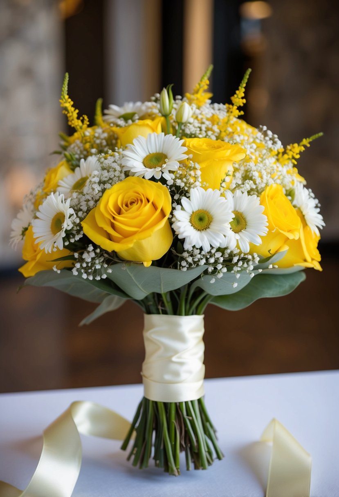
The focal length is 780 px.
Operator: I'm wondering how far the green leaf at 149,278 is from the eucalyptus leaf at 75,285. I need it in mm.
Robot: Approximately 95 mm.
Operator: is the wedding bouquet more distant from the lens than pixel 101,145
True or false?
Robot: False.
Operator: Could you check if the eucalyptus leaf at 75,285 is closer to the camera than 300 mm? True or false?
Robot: False.
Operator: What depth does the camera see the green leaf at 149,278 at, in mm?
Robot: Approximately 639 mm.
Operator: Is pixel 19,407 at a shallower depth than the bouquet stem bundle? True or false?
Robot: False.
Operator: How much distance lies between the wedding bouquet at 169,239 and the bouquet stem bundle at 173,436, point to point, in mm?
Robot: Approximately 187 mm.
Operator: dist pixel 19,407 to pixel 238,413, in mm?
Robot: Approximately 229 mm.
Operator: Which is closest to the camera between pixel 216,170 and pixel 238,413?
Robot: Pixel 216,170.
